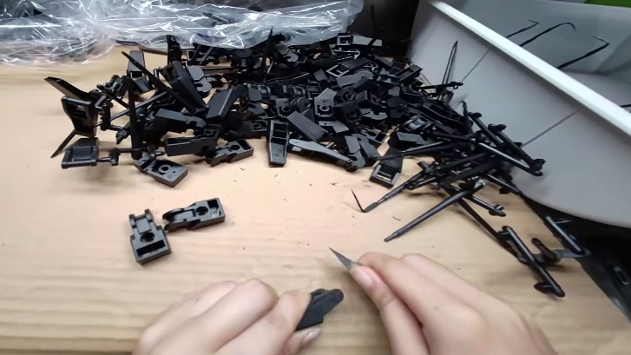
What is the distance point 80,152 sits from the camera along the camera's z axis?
0.17 m

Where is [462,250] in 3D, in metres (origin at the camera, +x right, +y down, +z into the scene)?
(0.097, 0.061, 0.237)

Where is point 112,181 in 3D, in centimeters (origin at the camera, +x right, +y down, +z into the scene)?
(-15.5, 0.7, 19.5)

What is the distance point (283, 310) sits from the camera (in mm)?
151

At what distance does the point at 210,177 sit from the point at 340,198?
10.5 cm

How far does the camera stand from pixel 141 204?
19.2 cm

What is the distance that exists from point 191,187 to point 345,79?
0.21m

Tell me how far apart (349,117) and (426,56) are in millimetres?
237

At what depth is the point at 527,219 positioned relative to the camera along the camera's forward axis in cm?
27.2

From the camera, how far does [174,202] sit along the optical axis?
199 millimetres

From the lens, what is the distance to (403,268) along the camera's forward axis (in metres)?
0.17

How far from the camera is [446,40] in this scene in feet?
1.12

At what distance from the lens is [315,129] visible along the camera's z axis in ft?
0.79

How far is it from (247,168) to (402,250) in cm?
13.3

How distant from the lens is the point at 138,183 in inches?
7.87

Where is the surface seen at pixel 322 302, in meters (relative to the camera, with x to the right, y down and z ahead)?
(0.000, 0.082, 0.172)
